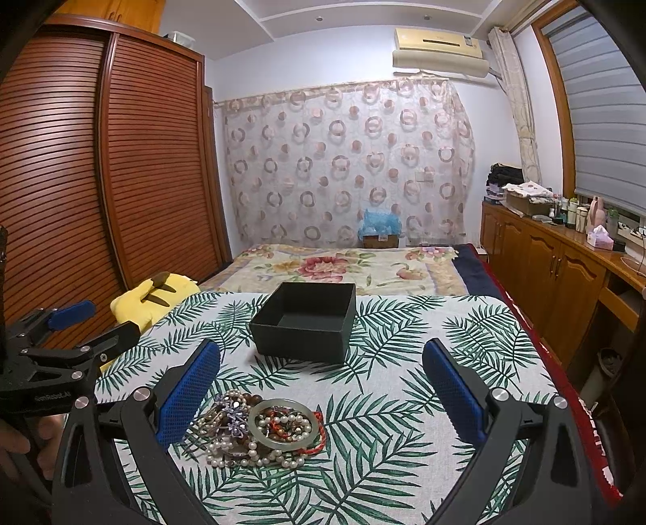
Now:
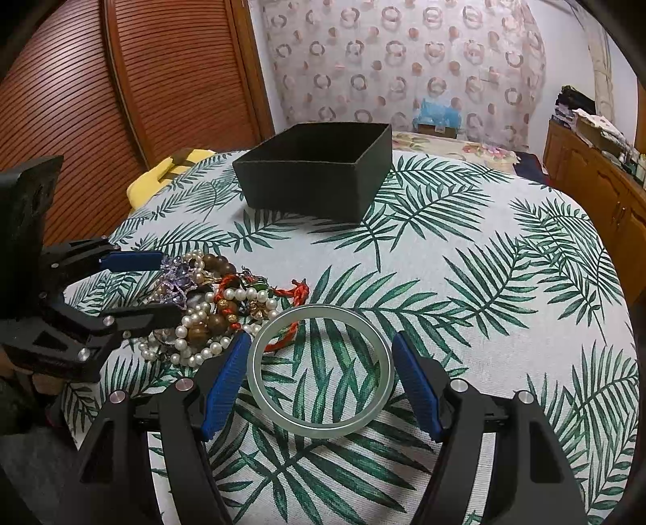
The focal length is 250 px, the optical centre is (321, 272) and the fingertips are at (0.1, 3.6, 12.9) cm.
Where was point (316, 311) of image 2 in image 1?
[332, 423]
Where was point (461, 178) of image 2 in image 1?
[406, 313]
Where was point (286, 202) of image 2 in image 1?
[290, 353]
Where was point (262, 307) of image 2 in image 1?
[299, 425]
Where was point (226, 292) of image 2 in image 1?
[275, 420]
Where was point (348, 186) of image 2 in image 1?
[335, 344]
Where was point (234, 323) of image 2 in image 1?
[286, 436]
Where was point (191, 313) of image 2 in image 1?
[255, 434]
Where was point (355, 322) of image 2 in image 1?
[356, 424]
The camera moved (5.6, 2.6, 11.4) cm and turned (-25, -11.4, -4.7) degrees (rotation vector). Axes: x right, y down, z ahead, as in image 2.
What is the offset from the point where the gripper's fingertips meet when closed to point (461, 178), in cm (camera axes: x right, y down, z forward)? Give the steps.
Same point in image 1: (406, 313)
Lens distortion: too large to triangulate
Estimated depth: about 24.6 cm
Right of the camera: about 16.5 cm
Down from the camera: about -11.1 cm
Offset = (right, down, depth) - fingertips = (16.5, -11.1, 24.6) - (0.1, 3.6, 12.9) = (16.4, -14.7, 11.7) cm
Between the fingers? no
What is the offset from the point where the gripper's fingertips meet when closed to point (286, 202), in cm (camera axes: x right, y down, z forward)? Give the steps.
Same point in image 1: (290, 353)
Lens distortion: small
Without the rotation = (290, 353) rotated by (25, 11.4, 4.7) degrees = (339, 240)
Parallax in x = 339 - 286 = 53 px
Pixels from centre = 339 - 321 = 18 px
Depth = (focal length * move right - pixels from centre * move ahead) / parallax = (250 * 5.6 - 18 * 11.4) / 53 = (1400 - 205.2) / 53 = 1194.8 / 53 = 22.5 cm
Right of the camera: about -3.3 cm
Down from the camera: about -6.5 cm
Offset = (right, down, depth) - fingertips = (-3.3, -6.5, 22.5) - (0.1, 3.6, 12.9) = (-3.4, -10.1, 9.6) cm
Between the fingers? no
